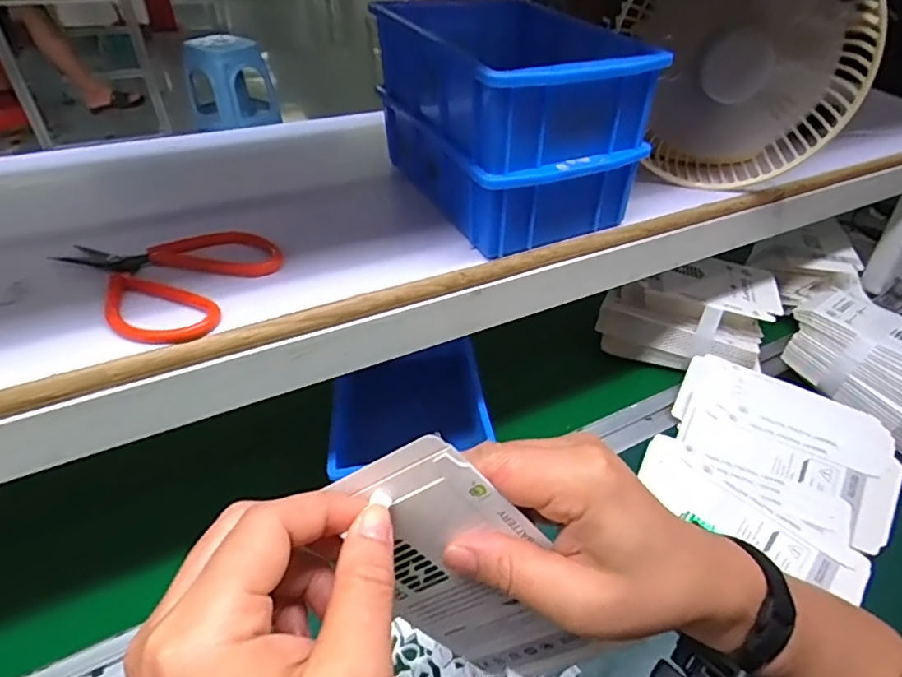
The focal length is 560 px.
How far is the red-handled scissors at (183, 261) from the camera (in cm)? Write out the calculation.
Edges: (55, 261), (270, 240)
Physical size across the view ≈ 12.8 cm
Size in the image = sqrt((270 - 55)^2 + (261 - 240)^2) = 216 px
Distance = focal length * physical size / size in the image = 560 * 12.8 / 216 = 33.2 cm
